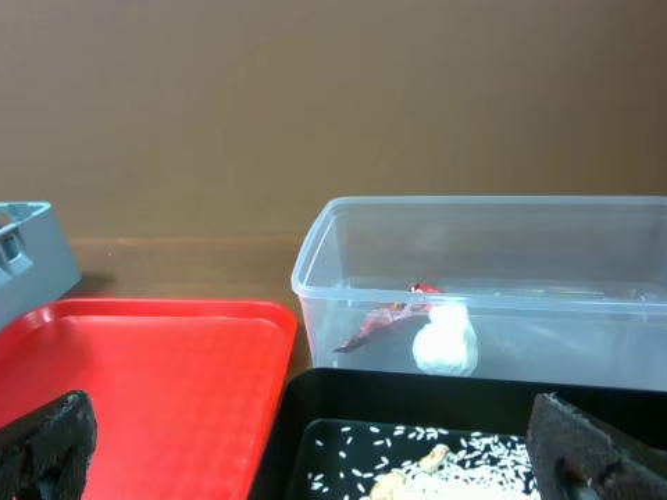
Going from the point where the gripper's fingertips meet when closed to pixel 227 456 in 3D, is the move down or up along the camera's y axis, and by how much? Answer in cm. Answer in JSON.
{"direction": "down", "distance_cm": 10.8}

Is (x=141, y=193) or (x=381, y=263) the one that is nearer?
(x=381, y=263)

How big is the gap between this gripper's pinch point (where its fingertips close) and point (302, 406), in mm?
239

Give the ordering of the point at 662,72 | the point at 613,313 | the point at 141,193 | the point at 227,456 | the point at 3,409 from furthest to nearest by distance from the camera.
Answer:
the point at 141,193, the point at 662,72, the point at 3,409, the point at 227,456, the point at 613,313

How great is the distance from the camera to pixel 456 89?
55.1cm

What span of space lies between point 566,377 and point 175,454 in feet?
0.89

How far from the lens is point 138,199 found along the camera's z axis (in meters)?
0.65

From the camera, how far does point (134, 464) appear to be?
0.30 metres

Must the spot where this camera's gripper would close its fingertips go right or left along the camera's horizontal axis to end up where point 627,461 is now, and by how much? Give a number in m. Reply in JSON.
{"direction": "right", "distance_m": 0.048}

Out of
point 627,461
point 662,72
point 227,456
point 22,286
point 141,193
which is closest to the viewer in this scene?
point 627,461

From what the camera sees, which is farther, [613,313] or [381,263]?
[381,263]

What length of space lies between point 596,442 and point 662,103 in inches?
23.76

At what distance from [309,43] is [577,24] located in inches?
11.86

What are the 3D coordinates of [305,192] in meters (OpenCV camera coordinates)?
(-0.040, -0.080, 0.624)

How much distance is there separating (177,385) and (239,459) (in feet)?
0.33

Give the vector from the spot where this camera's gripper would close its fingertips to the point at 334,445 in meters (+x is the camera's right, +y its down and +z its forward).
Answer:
(0.005, 0.101, 0.218)

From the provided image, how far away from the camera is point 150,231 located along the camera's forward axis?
2.200ft

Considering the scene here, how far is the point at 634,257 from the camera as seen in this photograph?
432mm

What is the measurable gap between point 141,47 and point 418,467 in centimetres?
56.4

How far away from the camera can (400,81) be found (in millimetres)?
552

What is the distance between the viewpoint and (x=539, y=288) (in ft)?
1.52

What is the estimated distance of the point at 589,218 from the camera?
0.42 m

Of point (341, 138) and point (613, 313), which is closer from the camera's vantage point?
point (613, 313)

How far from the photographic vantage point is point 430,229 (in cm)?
45.3

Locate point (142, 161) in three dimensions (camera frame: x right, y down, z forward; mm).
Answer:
(-271, -125, 624)

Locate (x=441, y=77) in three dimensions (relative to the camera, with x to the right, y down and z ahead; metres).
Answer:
(0.129, -0.208, 0.546)

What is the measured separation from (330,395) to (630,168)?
0.49m
